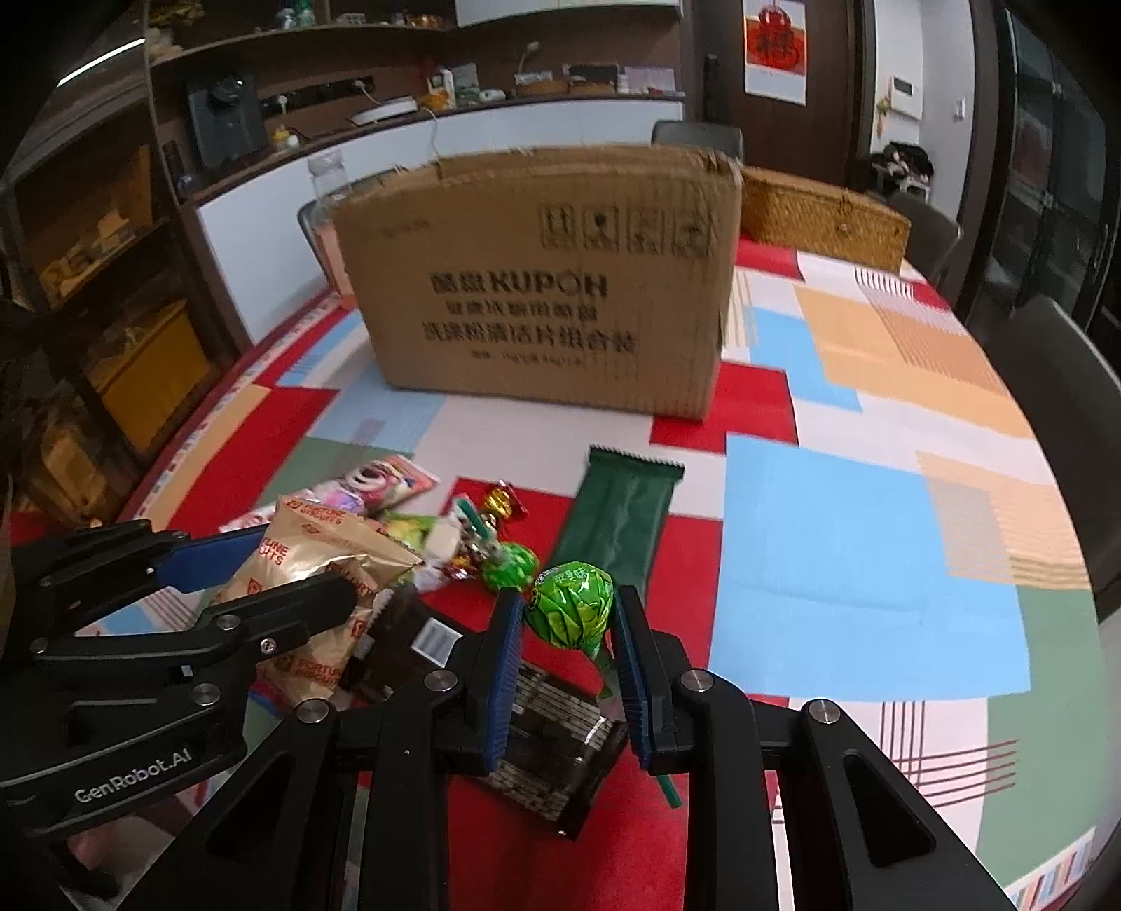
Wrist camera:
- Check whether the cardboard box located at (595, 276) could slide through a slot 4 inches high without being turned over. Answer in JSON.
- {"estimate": false}
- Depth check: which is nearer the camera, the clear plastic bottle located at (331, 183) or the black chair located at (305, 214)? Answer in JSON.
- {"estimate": "clear plastic bottle"}
